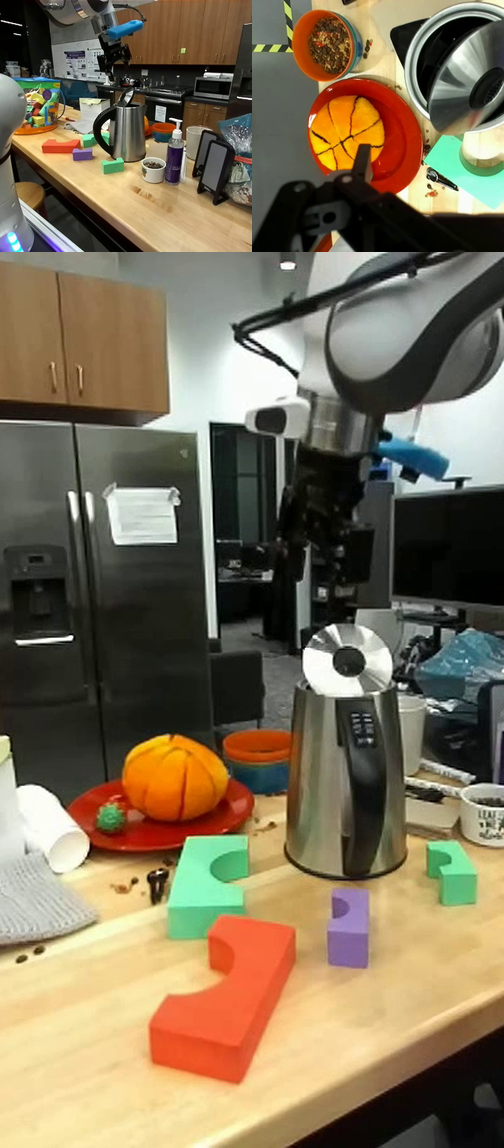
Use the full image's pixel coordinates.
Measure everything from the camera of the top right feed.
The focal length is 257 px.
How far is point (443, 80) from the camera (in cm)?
18.2
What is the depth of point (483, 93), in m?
0.203
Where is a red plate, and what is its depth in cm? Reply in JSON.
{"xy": [401, 140], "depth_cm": 50.6}
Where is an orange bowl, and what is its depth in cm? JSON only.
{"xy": [303, 45], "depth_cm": 47.6}
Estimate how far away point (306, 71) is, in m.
0.466
